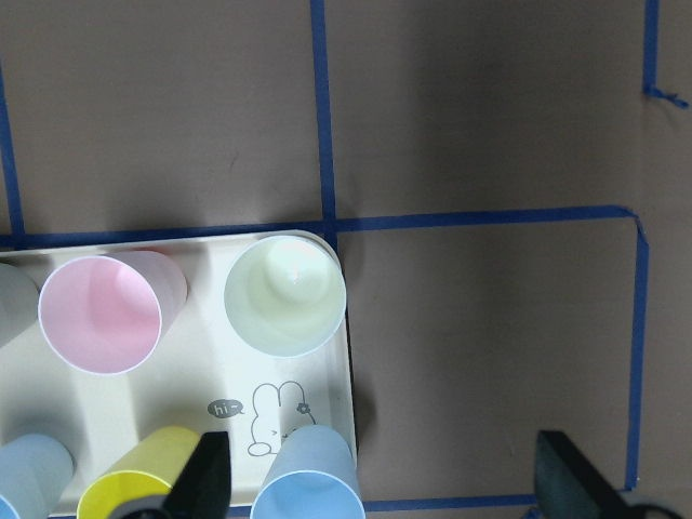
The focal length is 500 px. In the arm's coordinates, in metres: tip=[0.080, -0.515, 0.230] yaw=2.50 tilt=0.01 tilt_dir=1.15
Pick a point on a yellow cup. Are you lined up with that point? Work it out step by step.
Yellow cup: at (147, 470)
Spot straight below the gripper: (365, 297)
Error right in the picture ≈ -0.149 m
Error up in the picture ≈ -0.098 m
Picture right, in the arm's axes = (cos(yaw), sin(yaw)) = (cos(2.50), sin(2.50)) = (-0.801, 0.598)
Picture up, in the arm's axes = (-sin(yaw), cos(yaw)) = (-0.598, -0.801)
Move = error right * picture right + error up * picture up = -0.149 * (-0.801, 0.598) + (-0.098) * (-0.598, -0.801) = (0.178, -0.011) m
New position = tip + move = (0.080, -0.515) + (0.178, -0.011) = (0.258, -0.526) m
Length of the move = sqrt(0.178^2 + (-0.011)^2) = 0.178 m
Lined up (within 0.02 m)? 0.178 >= 0.02, so no
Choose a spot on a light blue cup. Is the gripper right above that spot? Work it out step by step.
Light blue cup: at (37, 469)
Spot straight below the gripper: (365, 297)
Error right in the picture ≈ -0.248 m
Error up in the picture ≈ -0.117 m
Picture right, in the arm's axes = (cos(yaw), sin(yaw)) = (cos(2.50), sin(2.50)) = (-0.801, 0.598)
Picture up, in the arm's axes = (-sin(yaw), cos(yaw)) = (-0.598, -0.801)
Move = error right * picture right + error up * picture up = -0.248 * (-0.801, 0.598) + (-0.117) * (-0.598, -0.801) = (0.269, -0.055) m
New position = tip + move = (0.080, -0.515) + (0.269, -0.055) = (0.349, -0.570) m
Length of the move = sqrt(0.269^2 + (-0.055)^2) = 0.275 m
Lined up (within 0.02 m)? 0.275 >= 0.02, so no
